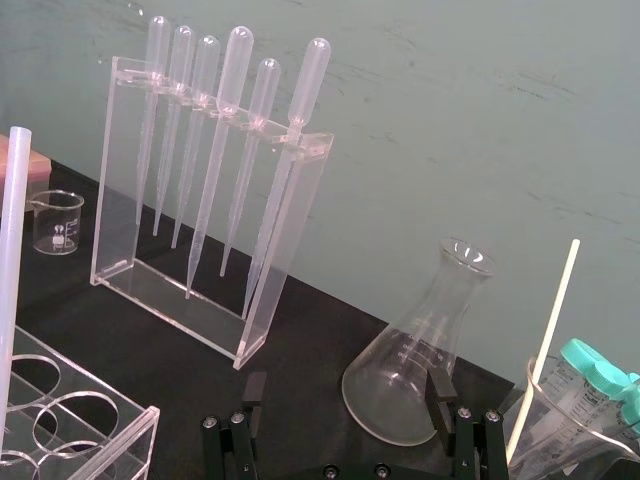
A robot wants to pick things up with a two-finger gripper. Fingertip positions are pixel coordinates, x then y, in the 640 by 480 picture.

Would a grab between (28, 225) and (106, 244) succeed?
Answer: No

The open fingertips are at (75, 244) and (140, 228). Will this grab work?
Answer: No

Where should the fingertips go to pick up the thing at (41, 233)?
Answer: [[17, 226], [94, 229]]

